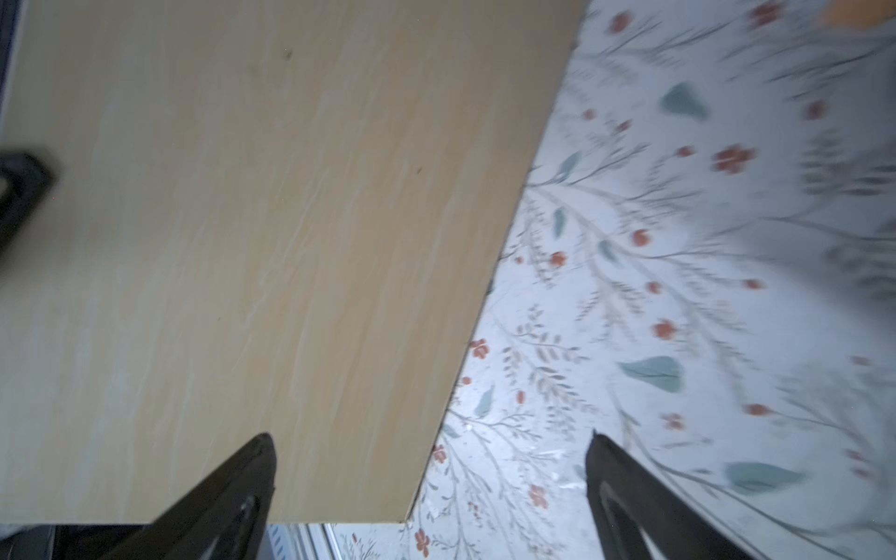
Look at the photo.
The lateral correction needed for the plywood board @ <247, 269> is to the left.
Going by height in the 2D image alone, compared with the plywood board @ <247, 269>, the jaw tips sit lower.
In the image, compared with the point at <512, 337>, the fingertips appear lower.
